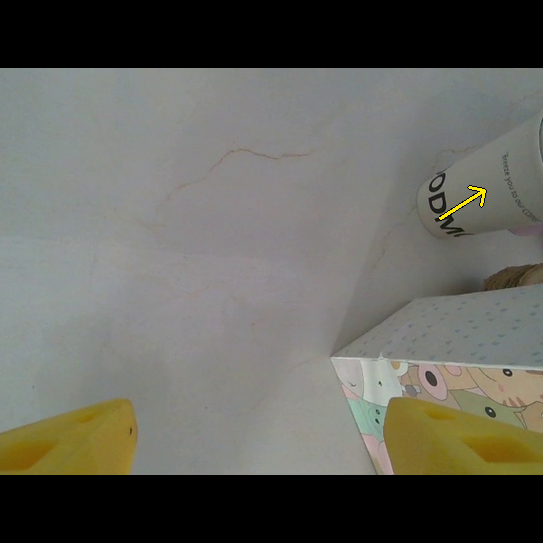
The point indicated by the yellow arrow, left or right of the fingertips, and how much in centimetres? 17.9 to the right
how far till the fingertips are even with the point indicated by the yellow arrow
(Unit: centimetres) 21.5
